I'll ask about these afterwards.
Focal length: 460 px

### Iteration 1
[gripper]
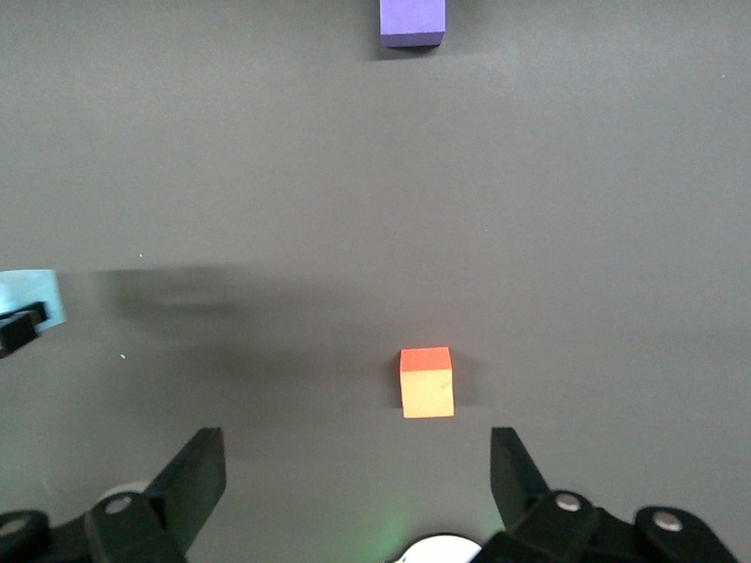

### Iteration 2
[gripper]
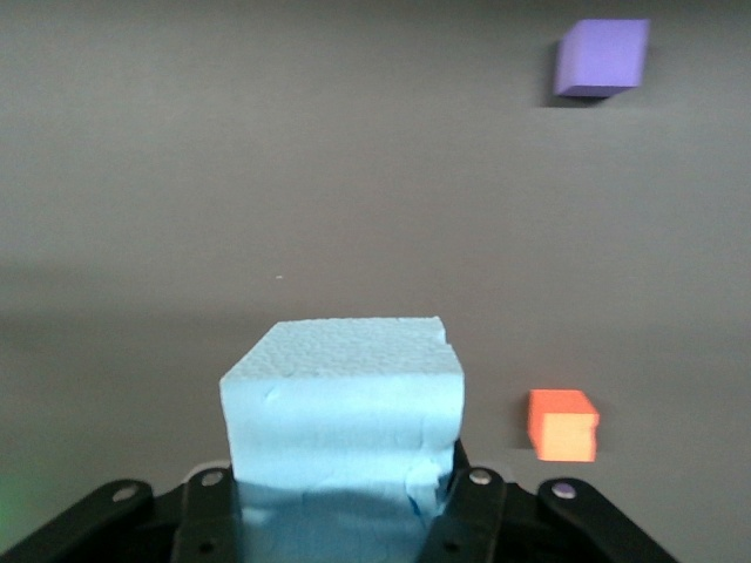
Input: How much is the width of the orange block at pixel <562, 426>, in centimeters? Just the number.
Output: 8.5
